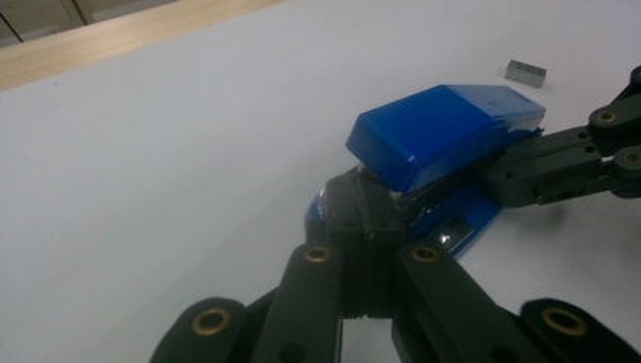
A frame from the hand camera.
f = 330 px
Q: Tell me how far into the scene the stapler at <439, 142> sits, measured from the camera. Use a full sentence.
A: The estimated depth of the stapler at <439, 142> from the camera is 8.8 centimetres.
Q: Which would the camera see as farther away: the spot at pixel <414, 114> or the spot at pixel <363, 336>? Use a full sentence.
A: Looking at the spot at pixel <414, 114> and the spot at pixel <363, 336>, the one further back is the spot at pixel <363, 336>.
Q: How far back from the lens is the spot at pixel <619, 212>? Use a full sentence.
A: Seen from the camera, the spot at pixel <619, 212> lies at a depth of 16.0 centimetres.
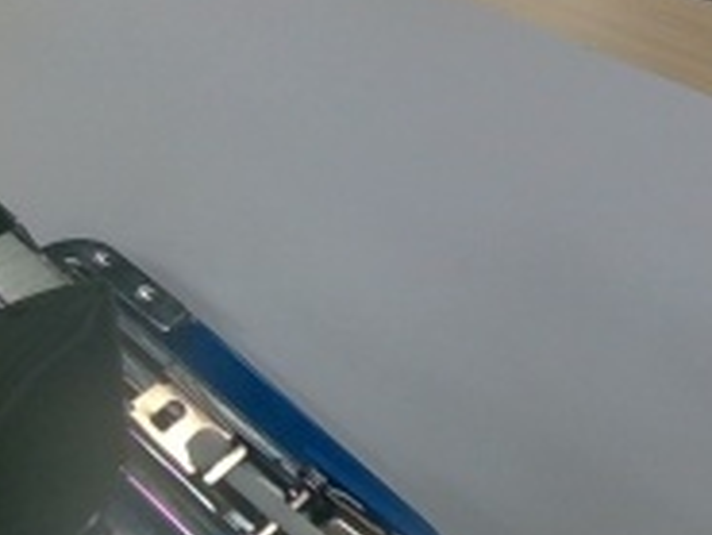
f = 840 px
Q: Tell me how far into the scene the stapler at <248, 498> sits, measured from the camera. Use a full sentence.
A: The estimated depth of the stapler at <248, 498> from the camera is 15.2 centimetres.
Q: Which would the camera see as farther away: the spot at pixel <202, 483> or the spot at pixel <44, 55>? Use a full sentence.
A: Looking at the spot at pixel <202, 483> and the spot at pixel <44, 55>, the one further back is the spot at pixel <44, 55>.
Q: How far back from the lens is the spot at pixel <221, 456>? Use a full sentence.
A: Seen from the camera, the spot at pixel <221, 456> lies at a depth of 15.8 centimetres.
